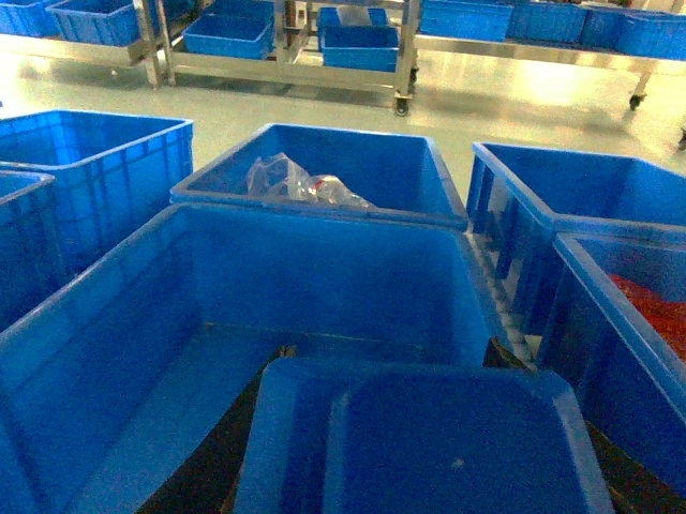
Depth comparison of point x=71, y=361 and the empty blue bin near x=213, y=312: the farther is the empty blue bin near x=213, y=312.
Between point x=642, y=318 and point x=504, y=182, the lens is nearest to point x=642, y=318.
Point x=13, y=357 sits 25.8 cm from the camera.
